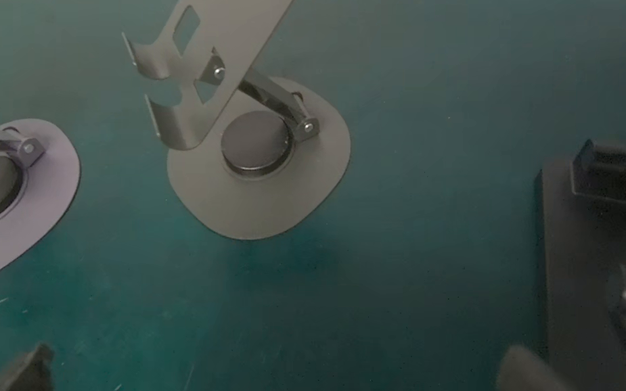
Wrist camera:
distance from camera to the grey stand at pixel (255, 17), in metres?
around 0.135 m
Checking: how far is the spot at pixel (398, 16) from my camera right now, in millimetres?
around 255 mm
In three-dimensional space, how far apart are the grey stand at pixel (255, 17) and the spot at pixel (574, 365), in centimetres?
around 13.9 cm
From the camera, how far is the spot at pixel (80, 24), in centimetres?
around 27.8 cm
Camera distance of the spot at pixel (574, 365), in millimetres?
around 157 mm
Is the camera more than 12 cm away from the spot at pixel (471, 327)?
yes
